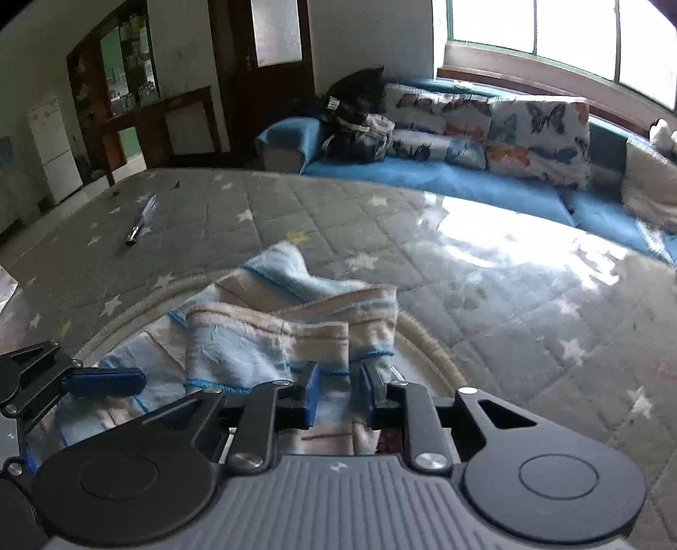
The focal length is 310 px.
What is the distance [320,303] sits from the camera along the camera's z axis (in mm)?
212

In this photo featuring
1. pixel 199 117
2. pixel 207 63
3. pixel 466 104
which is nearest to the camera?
pixel 466 104

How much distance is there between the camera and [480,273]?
0.251m

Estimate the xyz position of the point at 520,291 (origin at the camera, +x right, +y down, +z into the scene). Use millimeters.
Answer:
(151, -1, 232)

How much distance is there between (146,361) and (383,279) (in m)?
0.196

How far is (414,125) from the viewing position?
1.502m

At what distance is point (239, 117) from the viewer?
242.7 centimetres

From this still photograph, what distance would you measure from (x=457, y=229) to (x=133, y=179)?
2.122 feet

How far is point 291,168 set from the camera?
130.5 cm

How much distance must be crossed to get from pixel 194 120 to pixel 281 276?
9.983 feet

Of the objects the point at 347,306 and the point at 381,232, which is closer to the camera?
the point at 347,306

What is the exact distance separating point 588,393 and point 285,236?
29.7 centimetres

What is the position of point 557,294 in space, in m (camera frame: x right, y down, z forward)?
(0.189, 0.001, 0.225)

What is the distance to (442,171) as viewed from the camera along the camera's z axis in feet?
4.177

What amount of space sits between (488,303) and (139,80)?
4189mm

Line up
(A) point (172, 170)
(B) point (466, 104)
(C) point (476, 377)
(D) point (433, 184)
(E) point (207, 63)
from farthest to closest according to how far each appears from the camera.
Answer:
(E) point (207, 63), (B) point (466, 104), (D) point (433, 184), (A) point (172, 170), (C) point (476, 377)

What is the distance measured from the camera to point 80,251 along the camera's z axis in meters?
0.346

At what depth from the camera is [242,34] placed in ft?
6.443

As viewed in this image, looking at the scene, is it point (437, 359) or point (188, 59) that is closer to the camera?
point (437, 359)

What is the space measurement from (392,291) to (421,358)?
49mm

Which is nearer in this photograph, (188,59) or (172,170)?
(172,170)

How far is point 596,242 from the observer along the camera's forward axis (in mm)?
280

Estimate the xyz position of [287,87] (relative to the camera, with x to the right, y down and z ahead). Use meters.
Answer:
(-0.406, -1.628, 2.097)
